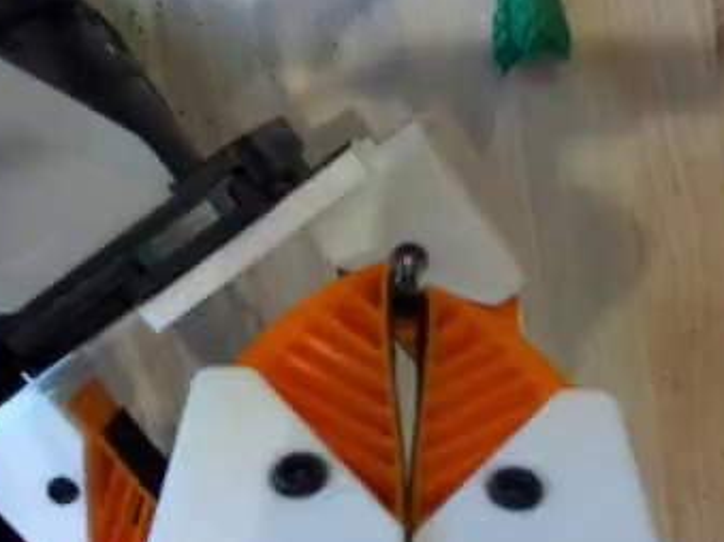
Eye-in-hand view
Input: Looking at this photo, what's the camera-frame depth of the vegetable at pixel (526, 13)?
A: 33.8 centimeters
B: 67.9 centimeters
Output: A: 33.8 centimeters
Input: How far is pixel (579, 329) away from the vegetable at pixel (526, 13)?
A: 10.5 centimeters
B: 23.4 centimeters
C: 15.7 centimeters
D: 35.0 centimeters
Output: C: 15.7 centimeters
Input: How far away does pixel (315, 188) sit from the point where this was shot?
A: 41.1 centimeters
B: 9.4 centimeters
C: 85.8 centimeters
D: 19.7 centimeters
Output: D: 19.7 centimeters
